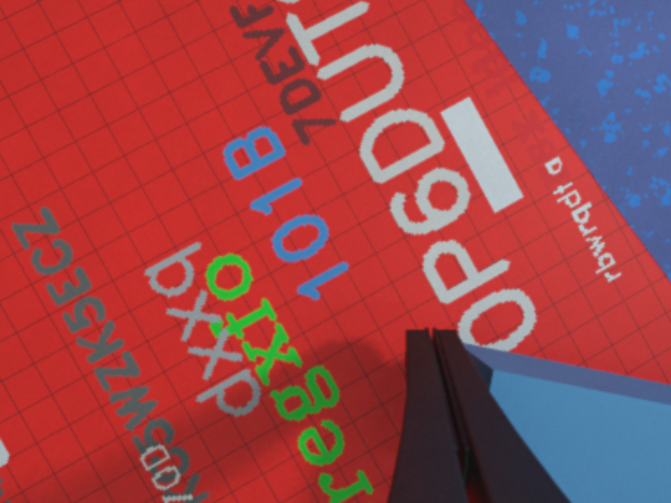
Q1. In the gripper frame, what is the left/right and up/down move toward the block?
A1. right: 4.6 cm / down: 1.6 cm

